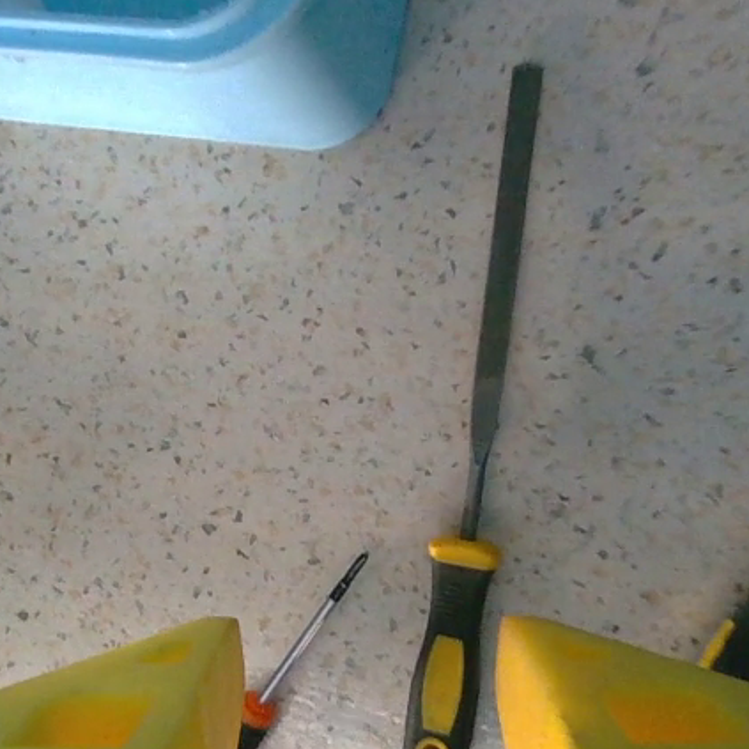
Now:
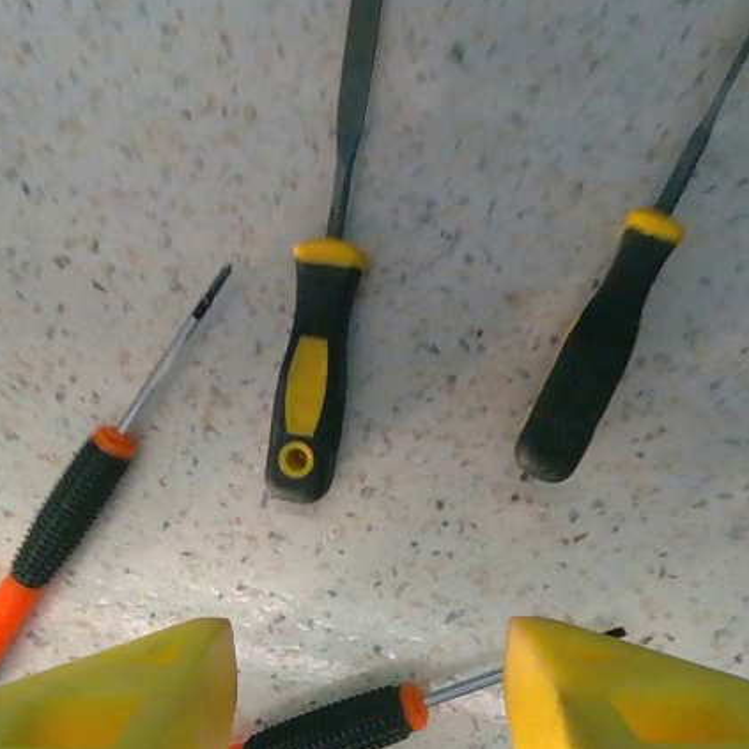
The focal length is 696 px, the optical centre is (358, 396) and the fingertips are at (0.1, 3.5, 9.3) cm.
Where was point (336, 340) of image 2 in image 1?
[471, 641]
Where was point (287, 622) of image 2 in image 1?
out of view
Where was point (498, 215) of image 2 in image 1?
[633, 513]
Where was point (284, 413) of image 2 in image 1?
[420, 709]
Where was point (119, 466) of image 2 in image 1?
[259, 734]
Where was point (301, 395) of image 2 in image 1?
[438, 693]
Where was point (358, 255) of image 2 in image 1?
[492, 556]
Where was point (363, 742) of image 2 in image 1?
out of view
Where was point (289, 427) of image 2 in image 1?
[425, 723]
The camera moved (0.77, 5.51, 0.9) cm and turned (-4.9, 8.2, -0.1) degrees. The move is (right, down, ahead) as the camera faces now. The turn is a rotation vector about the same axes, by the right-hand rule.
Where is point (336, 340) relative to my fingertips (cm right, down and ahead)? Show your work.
Match in image 1: (471, 641)
Lens distortion: small
With the camera's turn undone = (471, 641) rotated by (4.9, -8.2, 0.1) degrees = (368, 573)
Shift in y = 573 - 340 = 233 px
Pixels from centre = 573 - 396 = 177 px
Depth = (focal length · move down - pixels from centre · move ahead) / shift = (696 · 5.51 - 177 · 0.9) / 233 = (3834.96 - 159.3) / 233 = 3675.66 / 233 = 15.8 cm
Right of the camera = (x - centre x) · depth / focal length = (336 - 358) · 15.8 / 696 = -0.5 cm
Down from the camera = (y - centre y) · depth / focal length = (340 - 396) · 15.8 / 696 = -1.3 cm
Offset = (right, down, depth) - fingertips = (-0.5, -1.3, 15.8) - (0.1, 3.5, 9.3) = (-0.6, -4.8, 6.5) cm
Between the fingers? no
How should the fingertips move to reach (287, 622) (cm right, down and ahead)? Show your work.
Match in image 1: out of view, so can't triangulate
Depth by eye ≈ 17.6 cm
Right of the camera = (x - centre x) · depth / focal length = (287 - 358) · 17.6 / 696 = -1.8 cm
Down from the camera = (y - centre y) · depth / focal length = (622 - 396) · 17.6 / 696 = 5.7 cm
Offset = (right, down, depth) - fingertips = (-1.8, 5.7, 17.6) - (0.1, 3.5, 9.3) = (-1.9, 2.2, 8.3) cm
Between the fingers? no
